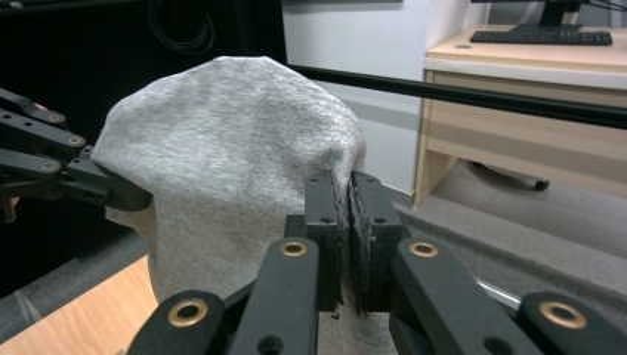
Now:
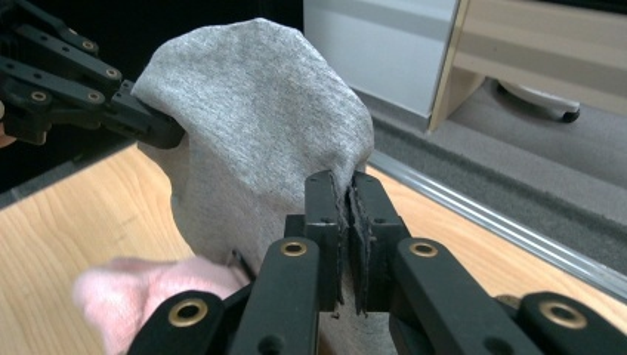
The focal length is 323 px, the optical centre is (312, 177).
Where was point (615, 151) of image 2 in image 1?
[588, 215]
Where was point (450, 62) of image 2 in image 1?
[424, 146]
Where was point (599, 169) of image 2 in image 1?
[577, 233]
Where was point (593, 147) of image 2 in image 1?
[568, 212]
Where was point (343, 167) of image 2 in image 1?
moved
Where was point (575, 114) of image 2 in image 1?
[546, 183]
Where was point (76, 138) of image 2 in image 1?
[83, 235]
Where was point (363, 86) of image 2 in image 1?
hidden
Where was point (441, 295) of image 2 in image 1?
on the gripper
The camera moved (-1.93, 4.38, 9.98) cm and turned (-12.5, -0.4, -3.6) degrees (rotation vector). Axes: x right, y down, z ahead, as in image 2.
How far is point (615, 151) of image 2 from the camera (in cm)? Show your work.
Match in image 1: (588, 215)
Lens distortion: small
With the camera's turn undone = (588, 215) rotated by (12.5, 0.4, 3.6) degrees = (589, 162)
Parallax in x = 589 - 615 = -26 px
Pixels from centre = 589 - 312 = 277 px
Depth = (focal length * move right - pixels from centre * move ahead) / parallax = (323 * (-1.93) - 277 * 9.98) / (-26) = (-623.39 - 2764.46) / (-26) = -3387.85 / (-26) = 130.3 cm
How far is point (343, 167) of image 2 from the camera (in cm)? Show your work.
Match in image 1: it moved, so can't triangulate
Depth by eye ~ 11.1 cm
